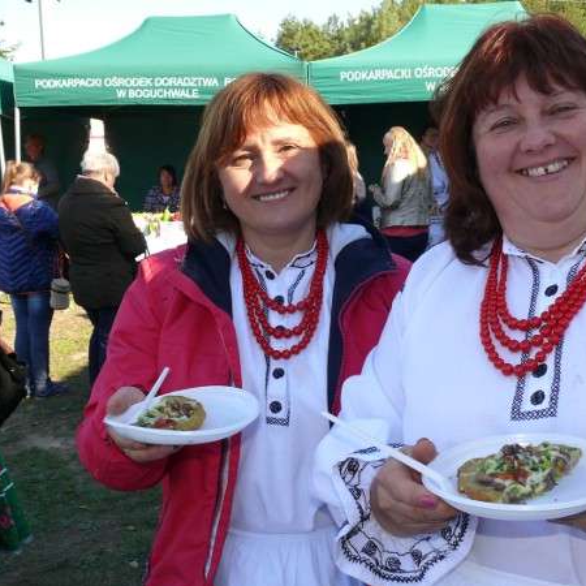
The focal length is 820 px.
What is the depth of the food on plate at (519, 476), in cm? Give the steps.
Endpoints: (458, 468), (577, 464)
Actual span ≈ 18.6 cm
Apparent span = √((577 - 458)² + (468 - 464)²) = 119 px
Depth = focal length · actual span / apparent span = 820 · 18.6 / 119 = 128.2 cm
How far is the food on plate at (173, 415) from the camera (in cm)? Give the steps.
Endpoints: (138, 415), (204, 421)
Actual span ≈ 13.5 cm
Apparent span = √((204 - 138)² + (421 - 415)²) = 66 px
Depth = focal length · actual span / apparent span = 820 · 13.5 / 66 = 167.7 cm
